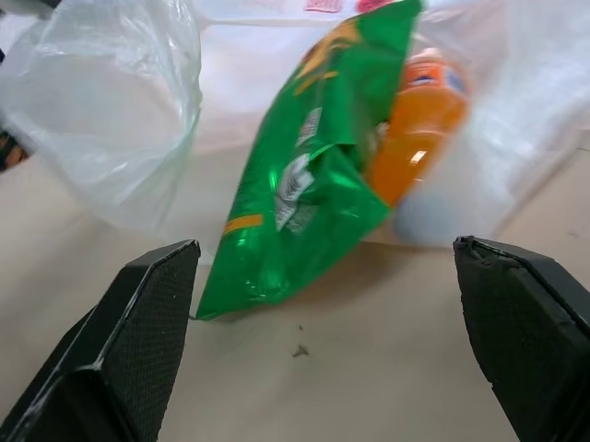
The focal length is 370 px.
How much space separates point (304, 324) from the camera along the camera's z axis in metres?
0.157

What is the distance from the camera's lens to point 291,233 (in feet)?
0.485

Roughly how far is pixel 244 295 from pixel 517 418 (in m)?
0.105

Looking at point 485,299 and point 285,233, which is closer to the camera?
point 485,299

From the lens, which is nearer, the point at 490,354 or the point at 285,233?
the point at 490,354

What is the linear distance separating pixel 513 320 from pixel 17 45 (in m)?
0.207

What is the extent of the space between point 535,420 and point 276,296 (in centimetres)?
9.4

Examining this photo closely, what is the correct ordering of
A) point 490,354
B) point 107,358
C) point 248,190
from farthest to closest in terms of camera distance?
1. point 248,190
2. point 490,354
3. point 107,358

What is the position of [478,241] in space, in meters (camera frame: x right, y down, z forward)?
(0.044, 0.005, 0.085)

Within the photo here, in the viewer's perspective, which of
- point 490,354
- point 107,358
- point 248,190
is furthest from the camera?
point 248,190

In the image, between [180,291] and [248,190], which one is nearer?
[180,291]

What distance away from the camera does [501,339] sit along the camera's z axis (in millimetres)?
76

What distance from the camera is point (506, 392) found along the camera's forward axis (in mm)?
74

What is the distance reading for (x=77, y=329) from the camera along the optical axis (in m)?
0.061

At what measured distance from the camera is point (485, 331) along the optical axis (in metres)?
0.082

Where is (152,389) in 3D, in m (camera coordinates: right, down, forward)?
(-0.027, 0.033, 0.070)

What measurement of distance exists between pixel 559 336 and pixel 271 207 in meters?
0.105

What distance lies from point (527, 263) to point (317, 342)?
94 millimetres

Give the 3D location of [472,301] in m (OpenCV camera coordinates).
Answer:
(0.045, 0.020, 0.090)

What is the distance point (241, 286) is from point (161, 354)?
0.077 metres

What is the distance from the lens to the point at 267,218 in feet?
0.492

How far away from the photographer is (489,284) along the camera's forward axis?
0.080 meters

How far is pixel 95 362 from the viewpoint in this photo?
0.056m
